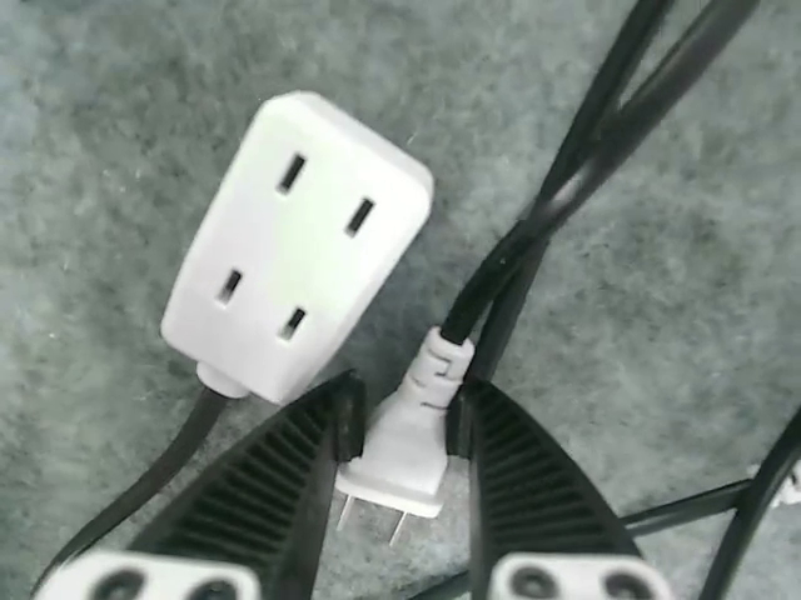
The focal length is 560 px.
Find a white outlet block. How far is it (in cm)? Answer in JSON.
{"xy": [295, 244], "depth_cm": 8.8}
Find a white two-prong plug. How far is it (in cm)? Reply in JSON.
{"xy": [397, 453], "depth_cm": 11.3}
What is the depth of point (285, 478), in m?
0.089
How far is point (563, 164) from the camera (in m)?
0.101
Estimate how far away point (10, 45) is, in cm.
9.8
